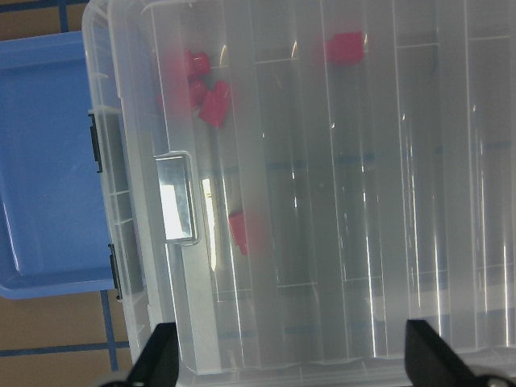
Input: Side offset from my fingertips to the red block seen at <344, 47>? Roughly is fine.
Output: 56 millimeters to the right, roughly.
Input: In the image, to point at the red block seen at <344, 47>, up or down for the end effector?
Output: Should be up.
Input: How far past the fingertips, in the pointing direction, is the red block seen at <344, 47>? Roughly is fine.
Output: Still 167 millimeters.
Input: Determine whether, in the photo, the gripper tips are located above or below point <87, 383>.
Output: In the photo, the gripper tips are above point <87, 383>.
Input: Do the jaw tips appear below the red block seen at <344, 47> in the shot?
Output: Yes.
